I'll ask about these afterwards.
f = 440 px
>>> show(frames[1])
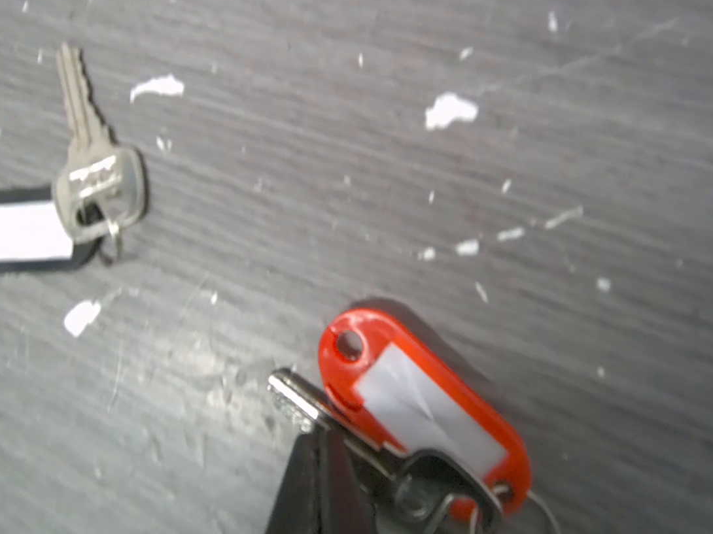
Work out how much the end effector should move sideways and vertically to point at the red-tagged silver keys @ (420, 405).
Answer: right 1.8 cm and up 1.7 cm
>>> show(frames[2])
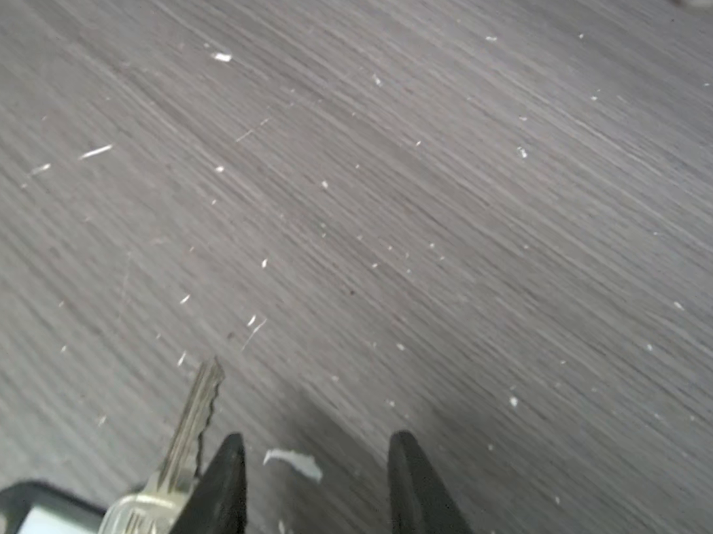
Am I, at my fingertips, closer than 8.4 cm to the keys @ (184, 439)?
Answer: yes
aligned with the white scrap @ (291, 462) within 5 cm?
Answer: yes
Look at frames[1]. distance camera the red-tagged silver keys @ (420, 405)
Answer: approximately 8.5 cm
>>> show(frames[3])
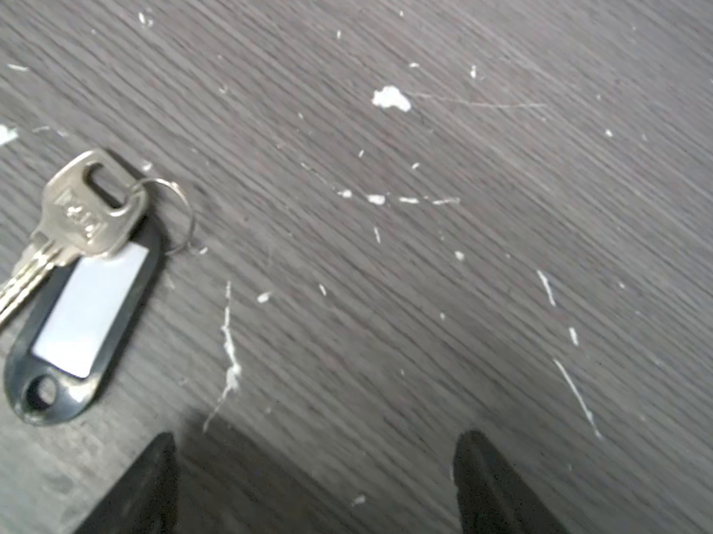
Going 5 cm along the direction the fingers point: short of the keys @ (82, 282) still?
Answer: no
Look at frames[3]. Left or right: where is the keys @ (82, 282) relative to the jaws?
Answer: left
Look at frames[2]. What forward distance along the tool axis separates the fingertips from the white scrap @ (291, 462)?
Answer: approximately 1.3 cm
